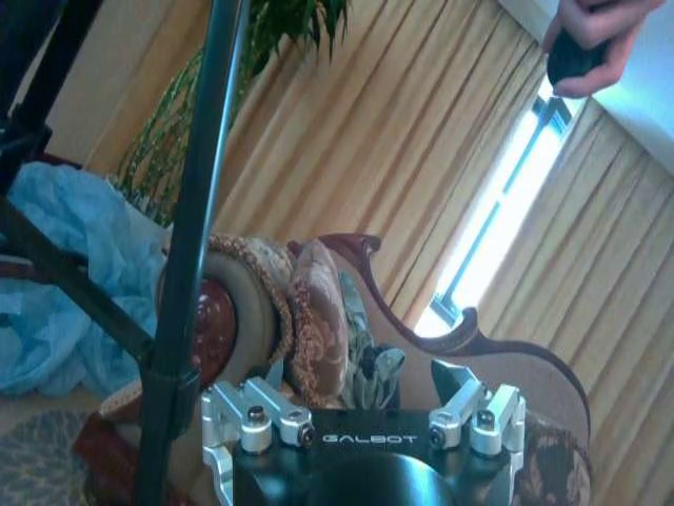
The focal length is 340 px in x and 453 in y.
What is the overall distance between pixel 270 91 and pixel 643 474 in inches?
132.20

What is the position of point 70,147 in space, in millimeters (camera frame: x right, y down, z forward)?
(-1502, -456, 1882)

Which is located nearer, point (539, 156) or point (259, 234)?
point (259, 234)

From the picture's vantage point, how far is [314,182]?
222.1 centimetres

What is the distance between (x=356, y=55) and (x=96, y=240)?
5.709 feet

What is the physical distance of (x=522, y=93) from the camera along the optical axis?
231.5 centimetres

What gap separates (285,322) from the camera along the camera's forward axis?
0.89 m

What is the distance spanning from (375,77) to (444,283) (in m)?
1.14

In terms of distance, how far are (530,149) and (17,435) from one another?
2793mm

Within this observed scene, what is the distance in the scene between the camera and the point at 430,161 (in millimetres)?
2278

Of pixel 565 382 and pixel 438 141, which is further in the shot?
pixel 438 141

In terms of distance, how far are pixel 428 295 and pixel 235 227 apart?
1252mm

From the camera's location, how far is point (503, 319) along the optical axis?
2.35m

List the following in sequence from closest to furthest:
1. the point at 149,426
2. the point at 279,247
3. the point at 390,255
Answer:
the point at 149,426, the point at 279,247, the point at 390,255

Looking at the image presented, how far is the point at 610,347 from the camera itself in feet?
7.91

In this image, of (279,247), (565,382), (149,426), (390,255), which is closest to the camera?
(149,426)

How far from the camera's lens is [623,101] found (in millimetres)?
2255

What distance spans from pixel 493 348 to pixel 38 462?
1786mm

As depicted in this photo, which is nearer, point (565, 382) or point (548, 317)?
point (565, 382)

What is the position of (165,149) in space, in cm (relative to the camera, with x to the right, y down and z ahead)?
(-92.5, -42.5, 179.6)

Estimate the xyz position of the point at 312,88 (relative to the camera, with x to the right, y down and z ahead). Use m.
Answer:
(-0.197, -0.836, 2.263)

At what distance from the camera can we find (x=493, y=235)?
2.42 m

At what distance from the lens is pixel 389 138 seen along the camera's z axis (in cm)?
227.1
